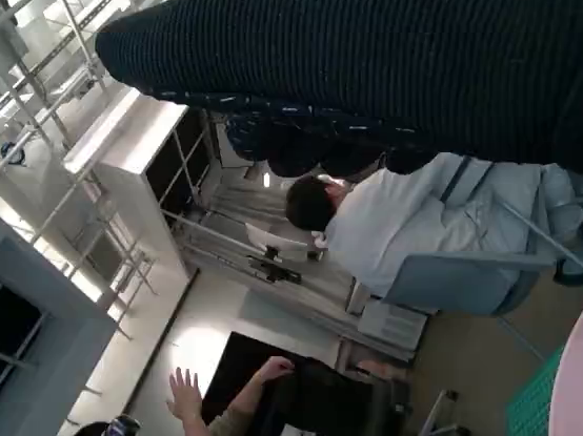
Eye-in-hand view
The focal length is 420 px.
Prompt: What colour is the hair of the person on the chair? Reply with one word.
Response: Black

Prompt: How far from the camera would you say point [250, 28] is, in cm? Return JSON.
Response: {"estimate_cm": 7.6}

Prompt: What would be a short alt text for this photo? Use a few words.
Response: Tilted view of people in a workspace

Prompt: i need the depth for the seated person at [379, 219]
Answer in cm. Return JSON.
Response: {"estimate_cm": 113.9}

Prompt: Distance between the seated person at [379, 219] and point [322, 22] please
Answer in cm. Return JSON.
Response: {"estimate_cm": 109.3}

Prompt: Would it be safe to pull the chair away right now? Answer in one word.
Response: No

